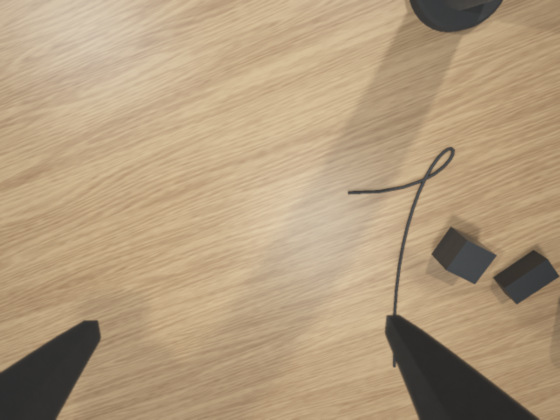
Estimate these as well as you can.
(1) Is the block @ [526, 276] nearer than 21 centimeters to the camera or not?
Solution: no
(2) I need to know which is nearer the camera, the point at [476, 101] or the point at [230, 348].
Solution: the point at [476, 101]
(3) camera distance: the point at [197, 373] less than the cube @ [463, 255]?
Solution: no
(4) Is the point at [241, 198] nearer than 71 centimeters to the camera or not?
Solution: yes
